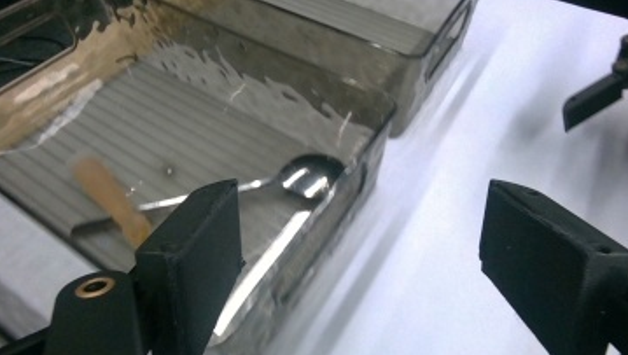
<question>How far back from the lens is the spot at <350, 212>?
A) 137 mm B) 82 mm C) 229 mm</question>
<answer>C) 229 mm</answer>
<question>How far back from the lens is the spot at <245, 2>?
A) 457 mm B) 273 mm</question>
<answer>B) 273 mm</answer>
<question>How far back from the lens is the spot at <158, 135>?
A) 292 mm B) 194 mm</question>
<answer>A) 292 mm</answer>
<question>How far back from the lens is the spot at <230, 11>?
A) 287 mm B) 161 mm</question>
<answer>A) 287 mm</answer>
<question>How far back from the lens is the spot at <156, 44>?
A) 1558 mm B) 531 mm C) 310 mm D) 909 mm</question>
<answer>C) 310 mm</answer>
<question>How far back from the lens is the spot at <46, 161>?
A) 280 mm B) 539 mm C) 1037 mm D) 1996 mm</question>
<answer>A) 280 mm</answer>
